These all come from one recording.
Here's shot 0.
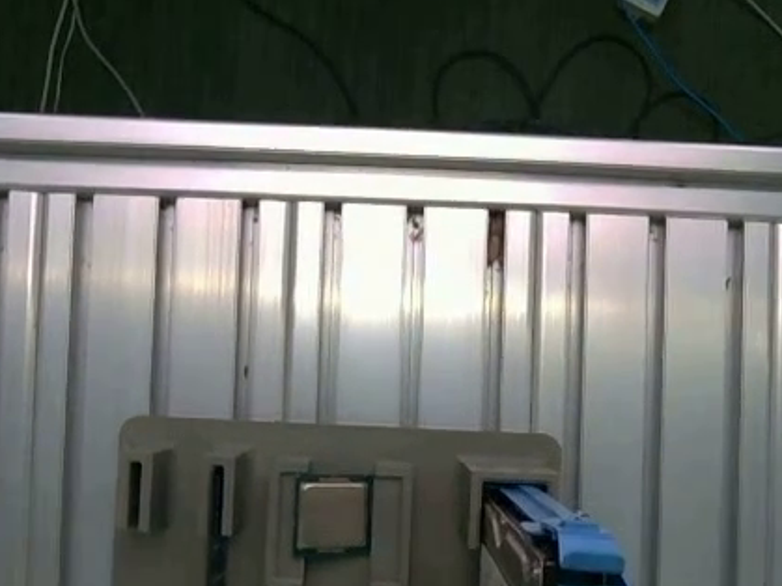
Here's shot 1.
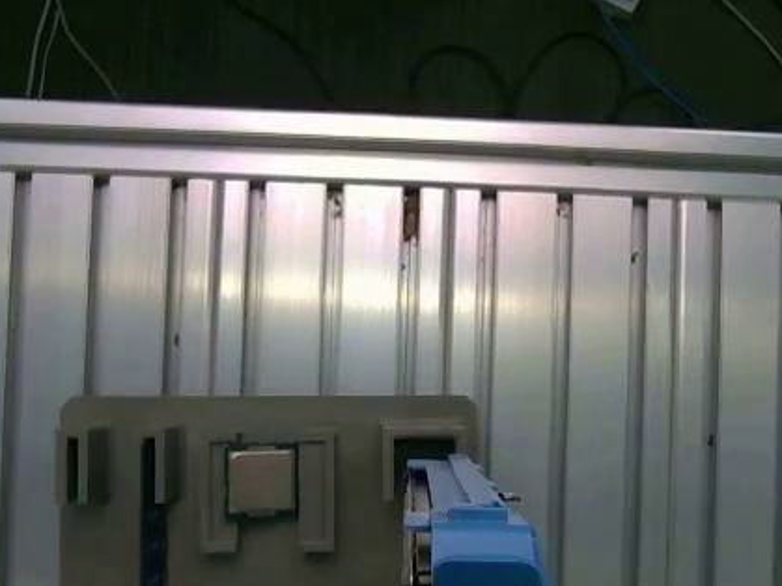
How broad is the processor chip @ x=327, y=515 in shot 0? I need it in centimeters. roughly 3.1 centimetres
